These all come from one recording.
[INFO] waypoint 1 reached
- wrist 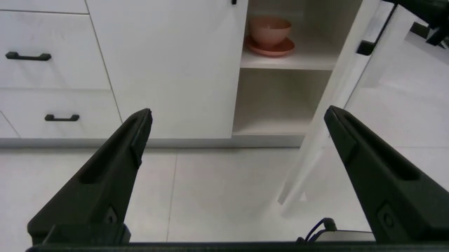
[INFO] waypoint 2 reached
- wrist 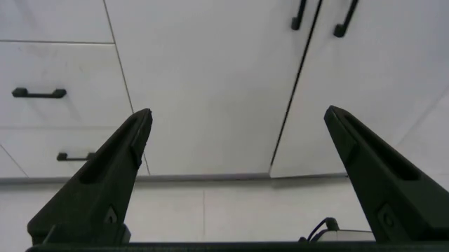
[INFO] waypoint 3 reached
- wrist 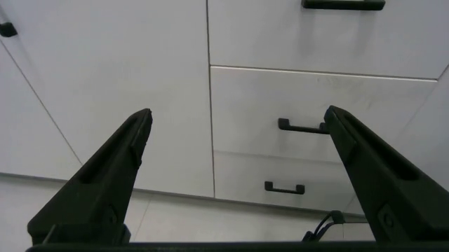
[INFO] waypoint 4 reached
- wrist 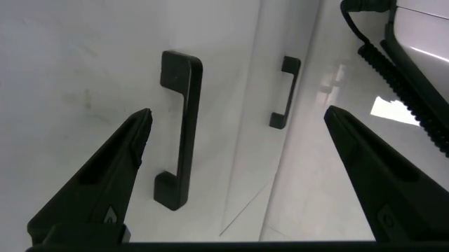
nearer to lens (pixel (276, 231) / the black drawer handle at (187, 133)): black drawer handle at (187, 133)
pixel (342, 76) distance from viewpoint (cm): 44.7
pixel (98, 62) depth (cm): 9.4
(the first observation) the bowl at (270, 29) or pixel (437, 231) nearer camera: pixel (437, 231)
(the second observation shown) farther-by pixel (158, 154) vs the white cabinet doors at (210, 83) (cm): 13.6
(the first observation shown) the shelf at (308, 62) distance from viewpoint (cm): 72.7
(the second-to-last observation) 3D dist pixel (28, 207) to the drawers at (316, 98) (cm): 92.7
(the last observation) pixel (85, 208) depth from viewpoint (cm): 6.7
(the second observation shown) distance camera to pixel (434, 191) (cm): 7.4
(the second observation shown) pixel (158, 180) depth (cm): 80.5
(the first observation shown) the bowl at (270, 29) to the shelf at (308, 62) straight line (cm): 15.9
